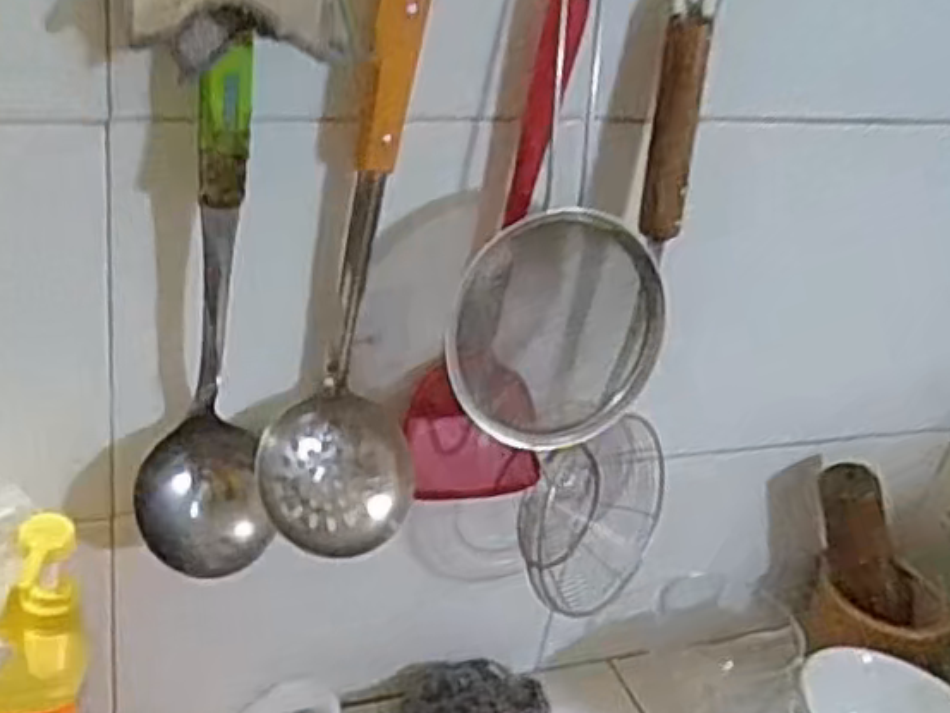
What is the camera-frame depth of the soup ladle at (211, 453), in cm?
56.7
